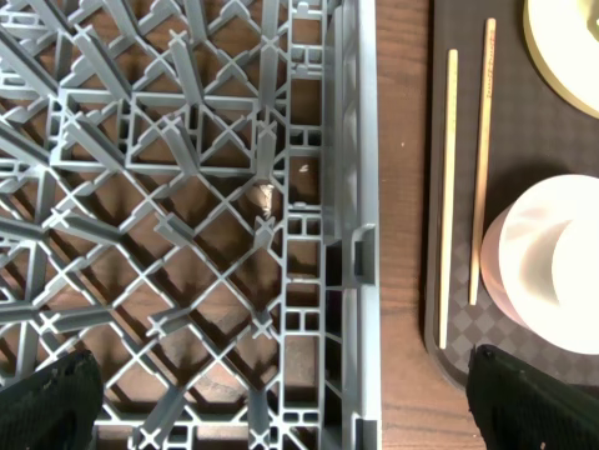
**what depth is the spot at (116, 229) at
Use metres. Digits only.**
0.275

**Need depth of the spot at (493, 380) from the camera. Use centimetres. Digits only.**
8.7

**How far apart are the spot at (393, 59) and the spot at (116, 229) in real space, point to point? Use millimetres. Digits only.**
255

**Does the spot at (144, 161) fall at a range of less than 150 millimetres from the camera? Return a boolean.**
False

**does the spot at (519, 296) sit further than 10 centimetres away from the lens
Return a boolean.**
True

